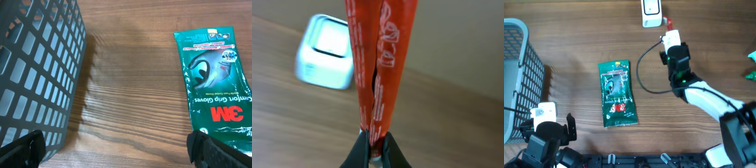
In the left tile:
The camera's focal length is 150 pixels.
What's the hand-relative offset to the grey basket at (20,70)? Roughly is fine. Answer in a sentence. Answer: It needs 111 millimetres left, 11 millimetres up and 90 millimetres forward.
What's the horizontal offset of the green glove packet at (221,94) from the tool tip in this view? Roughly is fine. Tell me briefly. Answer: Around 217 millimetres right.
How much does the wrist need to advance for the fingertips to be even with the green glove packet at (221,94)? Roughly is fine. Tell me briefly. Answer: About 206 millimetres along the axis.
